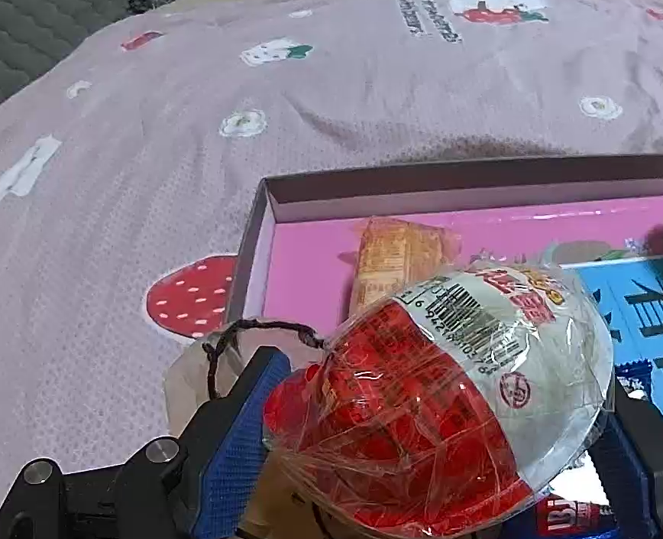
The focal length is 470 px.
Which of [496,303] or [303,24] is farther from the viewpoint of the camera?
[303,24]

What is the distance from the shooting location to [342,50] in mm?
424

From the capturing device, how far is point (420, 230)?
210mm

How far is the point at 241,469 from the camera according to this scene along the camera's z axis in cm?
9.0

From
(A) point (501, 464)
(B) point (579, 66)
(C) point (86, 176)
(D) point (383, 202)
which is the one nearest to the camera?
(A) point (501, 464)

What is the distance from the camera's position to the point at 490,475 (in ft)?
0.240

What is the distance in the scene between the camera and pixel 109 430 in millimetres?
187

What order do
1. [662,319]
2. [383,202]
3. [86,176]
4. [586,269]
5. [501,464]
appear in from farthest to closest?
[86,176] > [383,202] > [586,269] > [662,319] > [501,464]

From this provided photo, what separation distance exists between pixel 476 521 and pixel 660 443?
0.038 metres

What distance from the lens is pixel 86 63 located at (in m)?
0.511

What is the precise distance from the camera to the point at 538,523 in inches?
4.83

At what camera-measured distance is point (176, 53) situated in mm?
483

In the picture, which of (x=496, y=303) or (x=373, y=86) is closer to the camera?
(x=496, y=303)

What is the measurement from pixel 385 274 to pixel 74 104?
0.411 metres

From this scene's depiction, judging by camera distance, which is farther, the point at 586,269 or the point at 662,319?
the point at 586,269

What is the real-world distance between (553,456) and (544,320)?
2.6 centimetres

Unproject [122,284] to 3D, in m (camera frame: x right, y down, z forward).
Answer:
(-0.118, 0.010, 0.247)

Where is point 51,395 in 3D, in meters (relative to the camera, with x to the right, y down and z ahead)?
(-0.142, 0.063, 0.199)

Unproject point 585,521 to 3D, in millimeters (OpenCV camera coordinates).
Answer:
(74, 82, 118)

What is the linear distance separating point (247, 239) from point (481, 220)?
0.405 feet

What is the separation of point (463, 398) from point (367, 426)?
1.7 centimetres

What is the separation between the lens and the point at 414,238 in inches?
8.10
